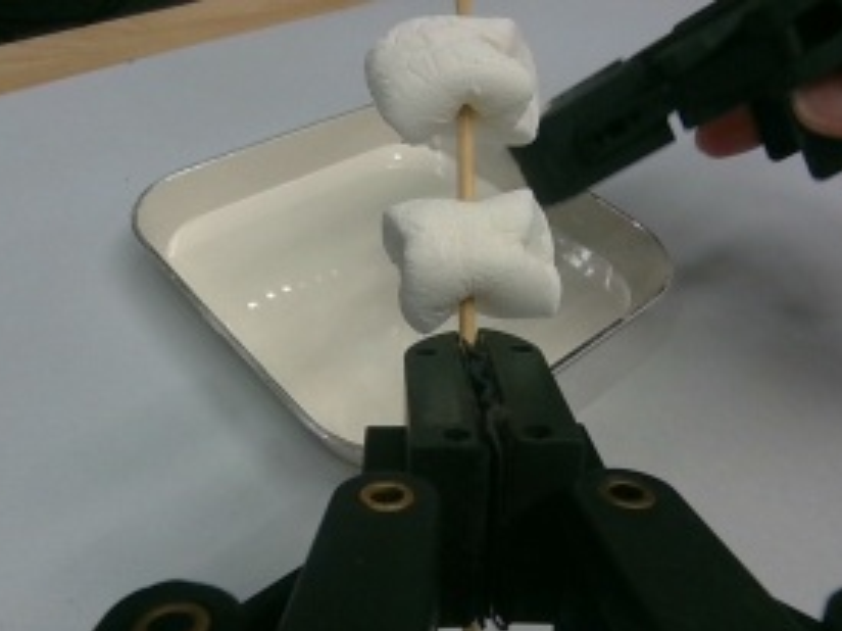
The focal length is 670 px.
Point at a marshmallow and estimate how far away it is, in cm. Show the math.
Location: (469, 249)
Edges: (463, 202), (479, 311)
Size in pixels = sqrt((479 - 463)^2 + (311 - 202)^2) = 110 px
Physical size ≈ 2.1 cm
Distance from the camera = focal length * physical size / size in pixels = 670 * 2.1 / 110 = 12.8 cm
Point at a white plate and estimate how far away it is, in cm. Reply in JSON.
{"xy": [258, 222], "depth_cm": 25.7}
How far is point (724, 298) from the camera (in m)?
0.253
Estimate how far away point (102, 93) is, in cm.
31.5
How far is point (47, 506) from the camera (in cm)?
17.6
